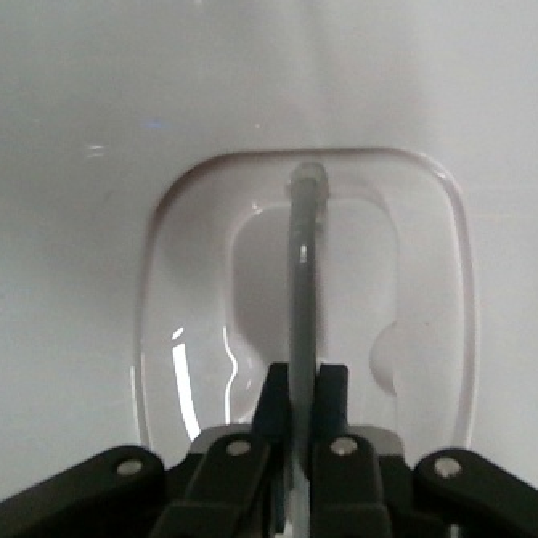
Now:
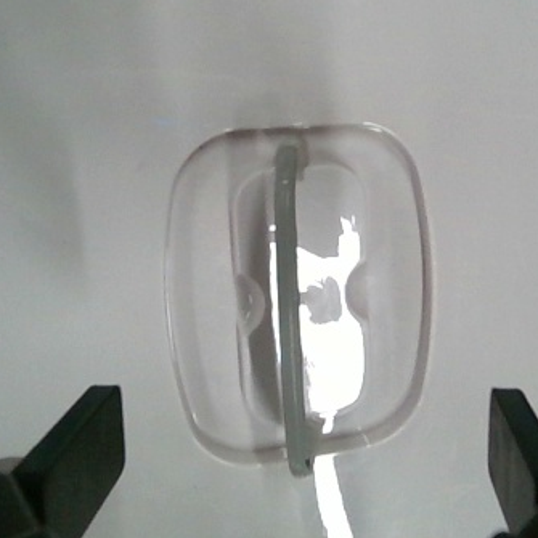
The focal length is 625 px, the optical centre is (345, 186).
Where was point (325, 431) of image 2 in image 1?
hidden
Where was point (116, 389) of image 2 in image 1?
on the gripper
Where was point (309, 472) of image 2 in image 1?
hidden
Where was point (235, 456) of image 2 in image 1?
hidden
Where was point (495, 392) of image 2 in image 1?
on the gripper
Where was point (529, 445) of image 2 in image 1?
on the gripper
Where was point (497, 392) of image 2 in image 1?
on the gripper
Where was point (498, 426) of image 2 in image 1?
on the gripper
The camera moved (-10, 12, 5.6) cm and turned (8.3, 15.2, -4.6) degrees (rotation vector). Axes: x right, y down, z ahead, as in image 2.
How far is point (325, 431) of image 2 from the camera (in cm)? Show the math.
Match in image 1: hidden, so can't triangulate
Estimated depth ≈ 24.2 cm
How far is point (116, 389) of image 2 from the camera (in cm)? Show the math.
Match in image 1: it moves with the camera, so can't triangulate
Estimated depth ≈ 14.8 cm
